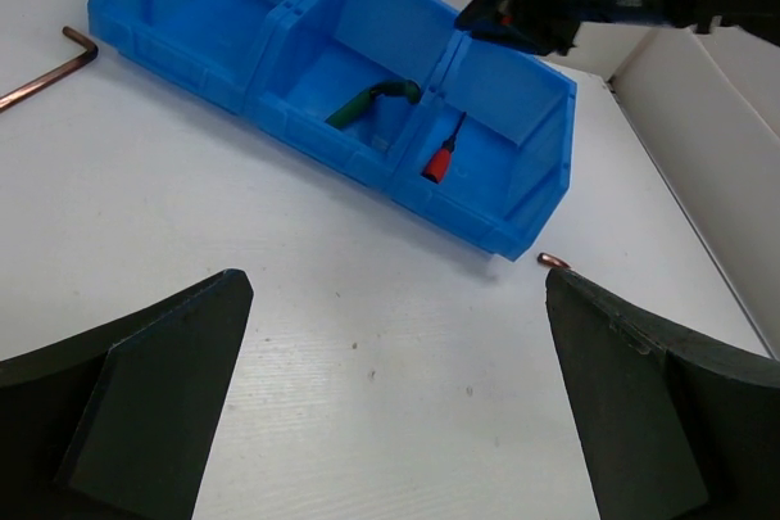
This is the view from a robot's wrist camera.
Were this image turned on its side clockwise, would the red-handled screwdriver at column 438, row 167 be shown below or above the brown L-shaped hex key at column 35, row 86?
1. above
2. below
2
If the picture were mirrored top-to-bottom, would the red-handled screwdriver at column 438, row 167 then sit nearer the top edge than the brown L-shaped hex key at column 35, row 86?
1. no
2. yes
2
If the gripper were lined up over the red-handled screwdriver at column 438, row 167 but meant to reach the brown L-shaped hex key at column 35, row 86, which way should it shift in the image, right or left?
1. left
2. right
1
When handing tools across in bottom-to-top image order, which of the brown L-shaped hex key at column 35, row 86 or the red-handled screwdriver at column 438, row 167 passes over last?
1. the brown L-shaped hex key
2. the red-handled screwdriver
1
